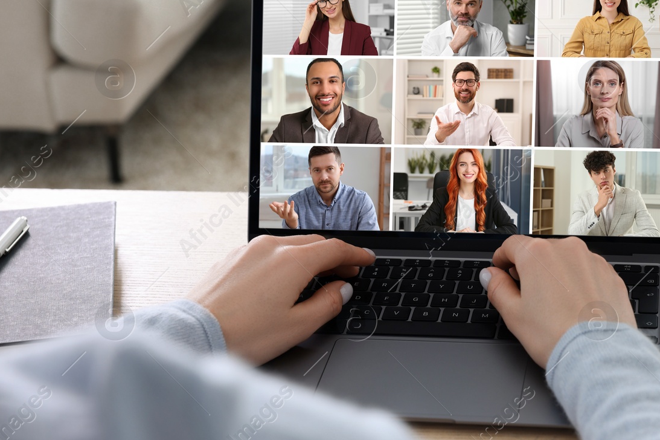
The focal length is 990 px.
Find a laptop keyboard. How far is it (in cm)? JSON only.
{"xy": [451, 298], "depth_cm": 69.4}
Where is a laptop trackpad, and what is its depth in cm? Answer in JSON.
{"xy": [427, 378], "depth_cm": 61.7}
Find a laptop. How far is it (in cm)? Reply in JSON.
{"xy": [468, 155], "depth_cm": 77.2}
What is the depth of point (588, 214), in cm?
76.0
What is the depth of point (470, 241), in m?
0.766
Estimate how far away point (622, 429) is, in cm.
51.3
